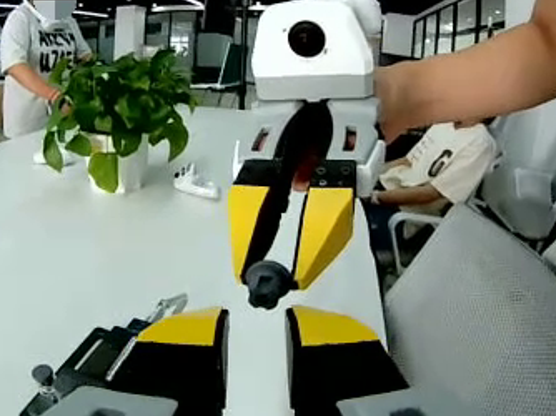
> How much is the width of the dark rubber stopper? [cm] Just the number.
2.0
